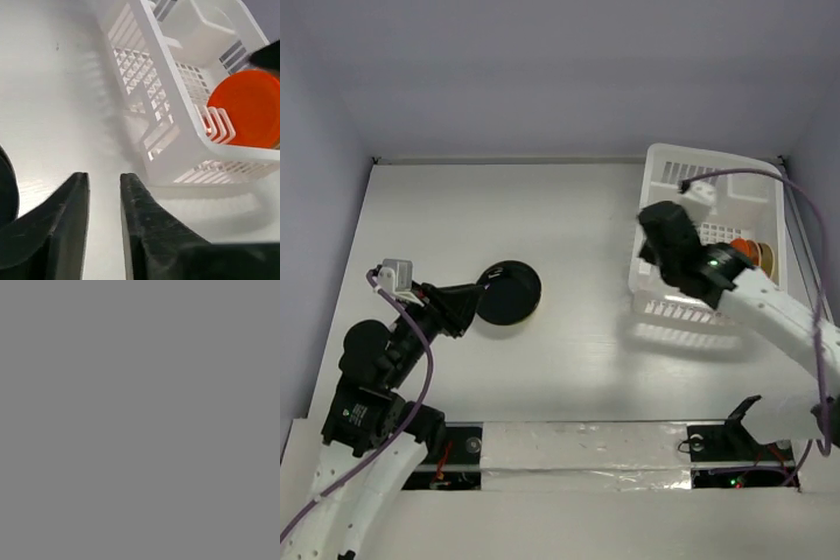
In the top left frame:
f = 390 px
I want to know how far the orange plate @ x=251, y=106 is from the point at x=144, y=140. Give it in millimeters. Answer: 216
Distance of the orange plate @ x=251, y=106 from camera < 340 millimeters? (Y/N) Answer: N
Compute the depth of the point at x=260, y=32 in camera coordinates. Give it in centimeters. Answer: 75.8
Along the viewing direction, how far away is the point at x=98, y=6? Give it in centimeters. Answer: 70.3
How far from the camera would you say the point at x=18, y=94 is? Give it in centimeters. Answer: 51.8
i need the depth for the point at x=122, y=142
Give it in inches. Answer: 22.8
